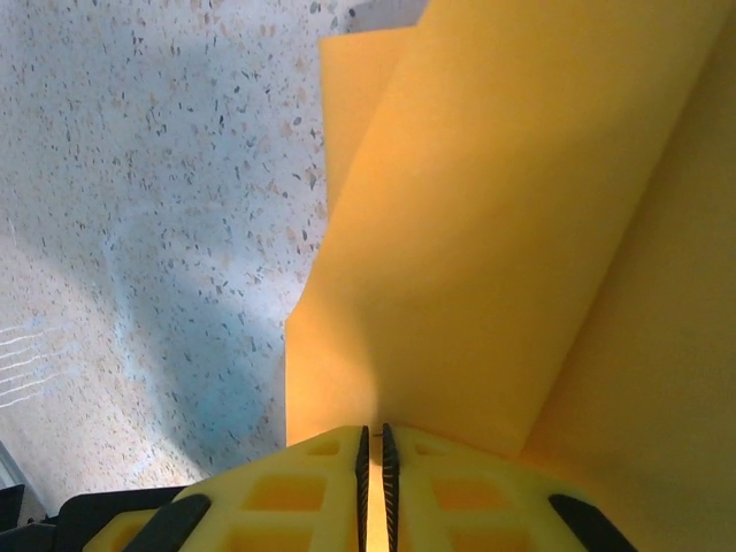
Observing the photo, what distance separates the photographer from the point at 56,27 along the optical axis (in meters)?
0.170

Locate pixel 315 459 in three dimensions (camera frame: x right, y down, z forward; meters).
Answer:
(-0.009, 0.029, 0.074)

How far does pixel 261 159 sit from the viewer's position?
0.113m

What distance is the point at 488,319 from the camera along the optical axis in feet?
0.239

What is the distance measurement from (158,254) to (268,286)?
0.062 meters

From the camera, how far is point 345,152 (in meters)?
0.085

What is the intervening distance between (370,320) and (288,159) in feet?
0.153

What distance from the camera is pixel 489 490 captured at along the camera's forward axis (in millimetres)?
68

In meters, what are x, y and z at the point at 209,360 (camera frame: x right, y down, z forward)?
(-0.055, 0.028, 0.155)

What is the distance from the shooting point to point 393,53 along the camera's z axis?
0.076 m

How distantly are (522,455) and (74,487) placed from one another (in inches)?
15.30

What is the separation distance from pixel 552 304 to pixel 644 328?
1.3 cm

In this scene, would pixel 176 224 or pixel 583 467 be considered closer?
pixel 583 467

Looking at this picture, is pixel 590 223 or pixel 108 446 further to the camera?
pixel 108 446

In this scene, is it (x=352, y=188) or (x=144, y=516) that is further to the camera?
(x=144, y=516)

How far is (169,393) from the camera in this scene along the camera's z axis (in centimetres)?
18.3

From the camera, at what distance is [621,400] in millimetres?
67
